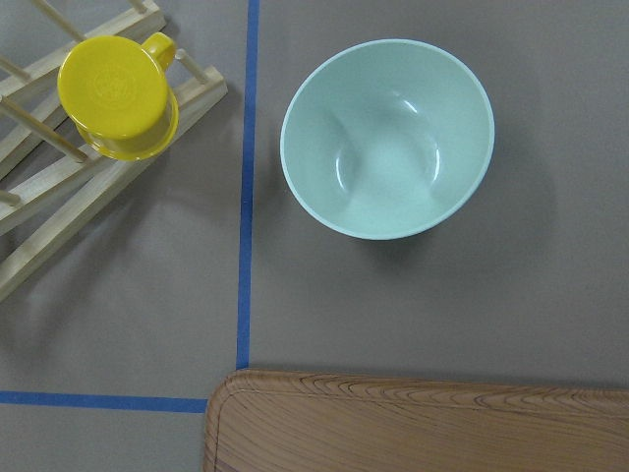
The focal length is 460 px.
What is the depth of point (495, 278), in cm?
30.9
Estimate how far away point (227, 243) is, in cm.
36.5
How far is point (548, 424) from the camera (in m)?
0.27
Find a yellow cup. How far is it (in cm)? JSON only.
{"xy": [116, 95], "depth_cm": 29.6}
